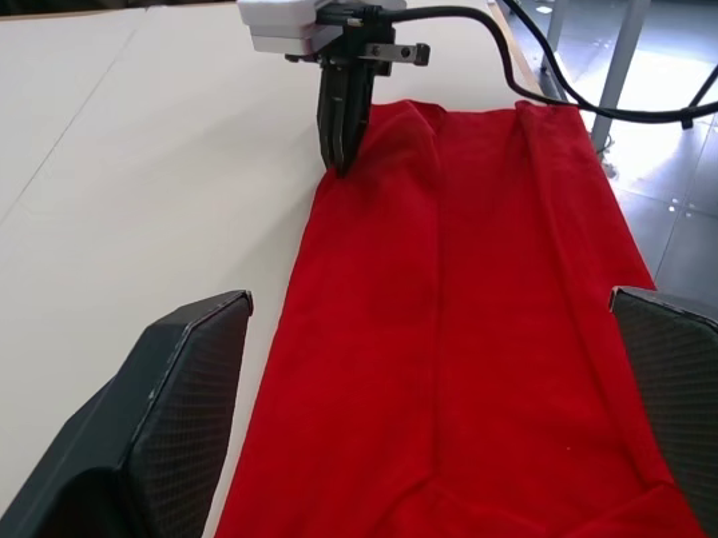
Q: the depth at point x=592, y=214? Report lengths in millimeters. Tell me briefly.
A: The camera depth at point x=592, y=214 is 319 mm.
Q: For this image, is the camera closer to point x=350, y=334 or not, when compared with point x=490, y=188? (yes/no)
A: yes
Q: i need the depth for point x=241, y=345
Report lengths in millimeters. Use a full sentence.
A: Seen from the camera, point x=241, y=345 lies at a depth of 97 mm.
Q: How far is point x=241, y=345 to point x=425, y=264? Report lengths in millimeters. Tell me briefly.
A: Point x=241, y=345 and point x=425, y=264 sit about 215 mm from each other.
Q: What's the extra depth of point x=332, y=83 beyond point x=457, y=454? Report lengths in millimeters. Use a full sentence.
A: From the camera, point x=332, y=83 is more distant than point x=457, y=454 by 105 mm.
